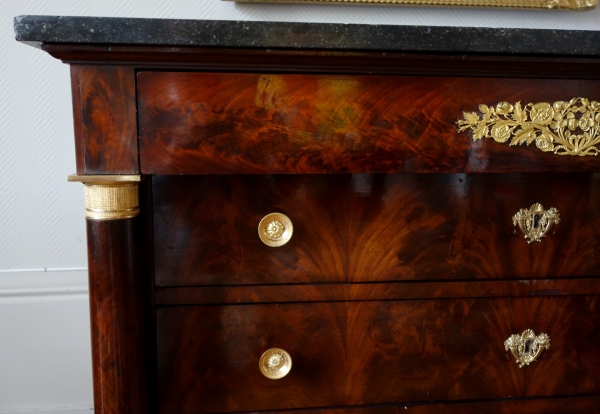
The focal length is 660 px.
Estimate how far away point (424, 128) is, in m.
0.780
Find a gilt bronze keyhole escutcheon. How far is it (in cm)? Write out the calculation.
Pixel: (536, 221)
Edges: (514, 225), (558, 215)
Size in the image = √((558 - 514)² + (225 - 215)²) = 45 px
Real size ≈ 6.0 cm
Depth = focal length · real size / size in the image = 660 · 6.0 / 45 = 88.0 cm
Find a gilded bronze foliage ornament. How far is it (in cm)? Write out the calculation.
Pixel: (527, 346)
Edges: (506, 350), (549, 340)
Size in the image = √((549 - 506)² + (350 - 340)²) = 44 px
Real size ≈ 6.0 cm
Depth = focal length · real size / size in the image = 660 · 6.0 / 44 = 90.0 cm
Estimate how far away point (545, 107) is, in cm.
79.3
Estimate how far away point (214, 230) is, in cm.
83.2
